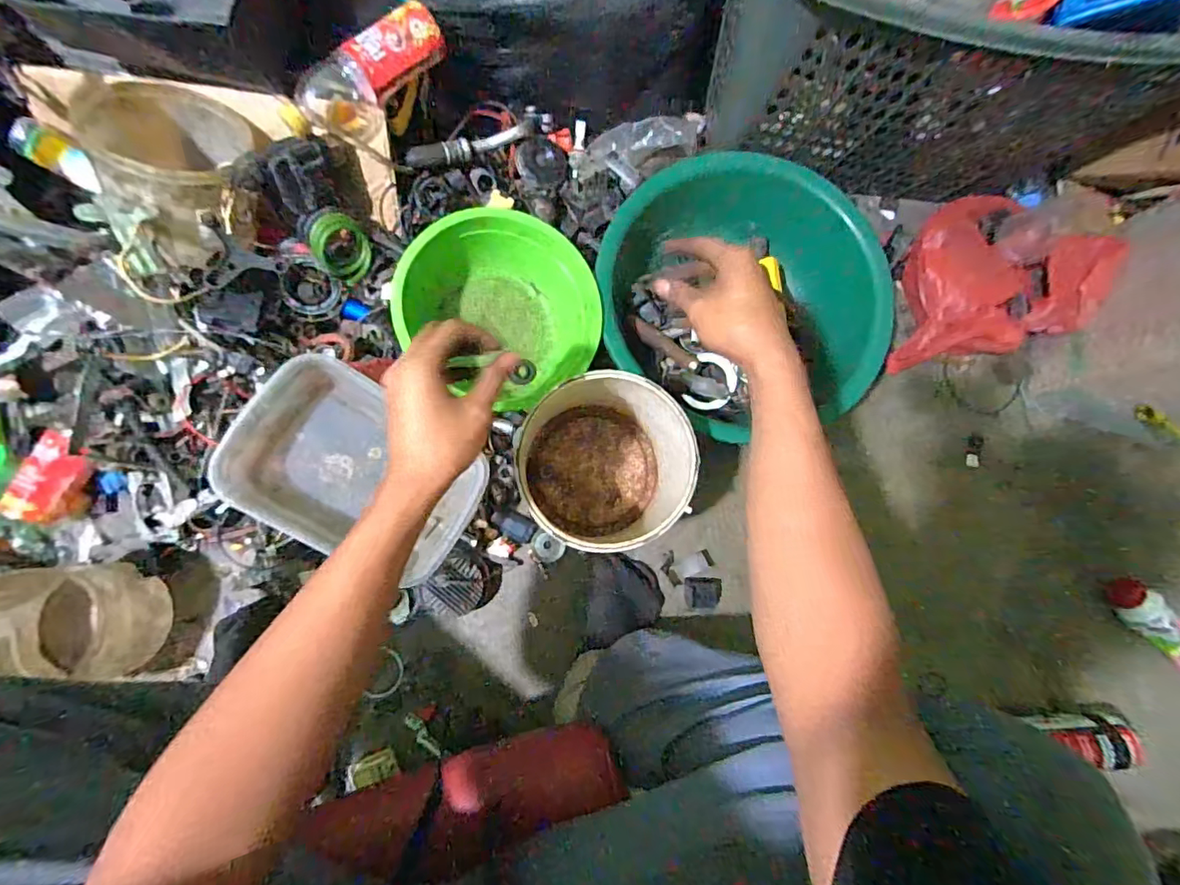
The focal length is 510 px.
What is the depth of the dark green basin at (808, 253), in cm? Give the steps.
Edges: (598, 285), (894, 285)
True size ≈ 39.0 cm
Size in the image = 894 - 598 = 296 px
Distance = focal length * true size / size in the image = 510 * 39.0 / 296 = 67.2 cm
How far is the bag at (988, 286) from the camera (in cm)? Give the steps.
Edges: (901, 287), (1128, 249)
True size ≈ 31.0 cm
Size in the image = sqrt((1128 - 901)^2 + (287 - 249)^2) = 230 px
Distance = focal length * true size / size in the image = 510 * 31.0 / 230 = 68.7 cm
